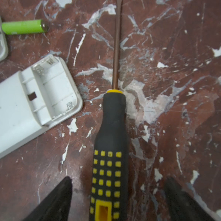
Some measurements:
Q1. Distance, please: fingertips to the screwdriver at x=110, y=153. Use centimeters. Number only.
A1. 2.7

